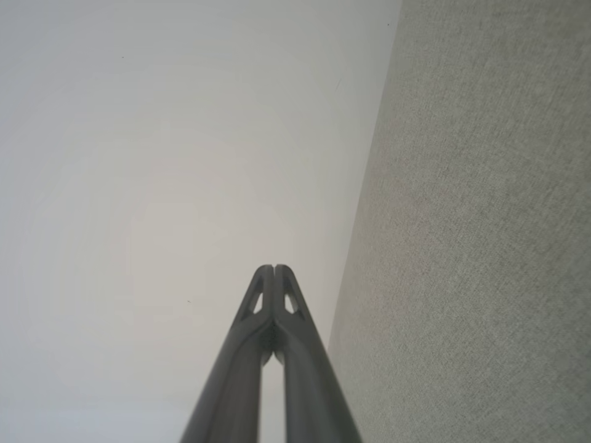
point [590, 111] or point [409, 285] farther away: point [409, 285]
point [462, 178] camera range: 0.193 metres
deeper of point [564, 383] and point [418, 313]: point [418, 313]
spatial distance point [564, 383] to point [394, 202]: 0.179 metres
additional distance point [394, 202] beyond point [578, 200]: 0.161 metres
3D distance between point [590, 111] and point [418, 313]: 0.167 metres
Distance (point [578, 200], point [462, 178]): 0.070 metres
